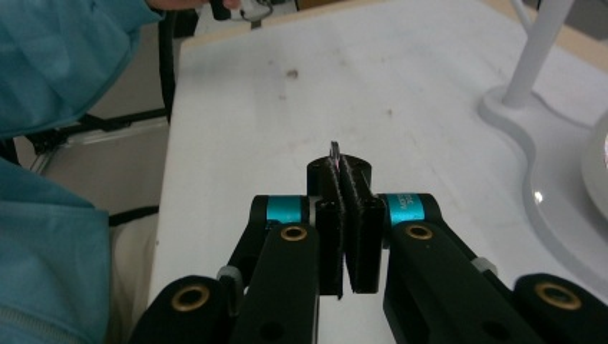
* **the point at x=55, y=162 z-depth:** 135 centimeters
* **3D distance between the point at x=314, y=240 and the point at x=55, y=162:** 168 centimeters
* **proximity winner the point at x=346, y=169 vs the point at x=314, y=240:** the point at x=314, y=240
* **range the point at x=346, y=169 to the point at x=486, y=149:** 27 centimeters
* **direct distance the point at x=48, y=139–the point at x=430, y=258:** 171 centimeters
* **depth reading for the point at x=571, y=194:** 24 centimeters
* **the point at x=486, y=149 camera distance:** 30 centimeters
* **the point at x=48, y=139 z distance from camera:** 133 centimeters
